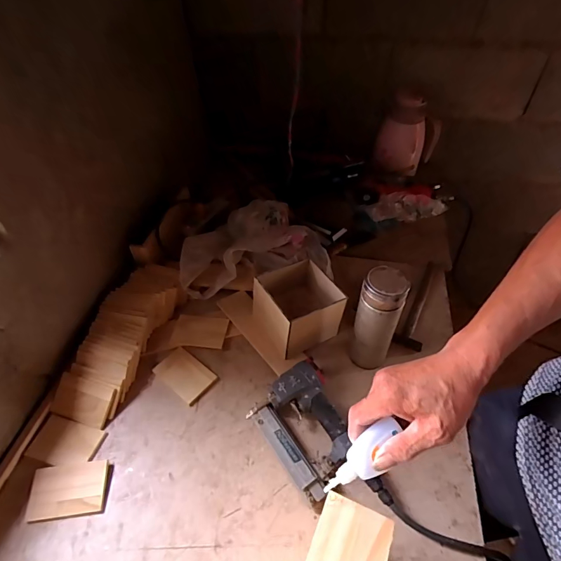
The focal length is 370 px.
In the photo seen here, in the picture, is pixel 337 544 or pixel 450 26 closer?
pixel 337 544

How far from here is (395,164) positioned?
3.429 feet

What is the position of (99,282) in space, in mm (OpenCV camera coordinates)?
(-369, 5, 746)

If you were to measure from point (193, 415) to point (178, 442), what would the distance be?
4.7 cm

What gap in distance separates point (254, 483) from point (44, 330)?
17.50 inches

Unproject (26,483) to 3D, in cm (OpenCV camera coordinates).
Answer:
(-39.1, 31.4, 56.6)

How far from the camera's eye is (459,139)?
1037mm

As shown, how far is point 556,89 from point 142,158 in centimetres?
111.3

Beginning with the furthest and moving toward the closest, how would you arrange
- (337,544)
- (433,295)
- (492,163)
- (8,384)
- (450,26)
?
1. (492,163)
2. (450,26)
3. (433,295)
4. (8,384)
5. (337,544)

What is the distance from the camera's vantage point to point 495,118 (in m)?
1.012

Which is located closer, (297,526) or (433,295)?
(297,526)

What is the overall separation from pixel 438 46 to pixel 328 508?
39.44 inches

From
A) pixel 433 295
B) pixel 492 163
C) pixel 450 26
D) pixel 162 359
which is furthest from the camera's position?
pixel 492 163

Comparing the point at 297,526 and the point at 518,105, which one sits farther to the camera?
the point at 518,105

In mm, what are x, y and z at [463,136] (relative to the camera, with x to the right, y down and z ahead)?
(515, -406, 1031)

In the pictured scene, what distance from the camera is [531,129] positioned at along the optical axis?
3.406ft

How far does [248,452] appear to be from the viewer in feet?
1.982

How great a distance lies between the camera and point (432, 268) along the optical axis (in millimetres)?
862

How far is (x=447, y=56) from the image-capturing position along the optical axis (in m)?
0.878

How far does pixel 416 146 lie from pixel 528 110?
314mm

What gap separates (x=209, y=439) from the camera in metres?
0.609

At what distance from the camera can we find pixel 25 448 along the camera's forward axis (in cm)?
60.0

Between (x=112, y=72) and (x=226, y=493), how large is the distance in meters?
0.771
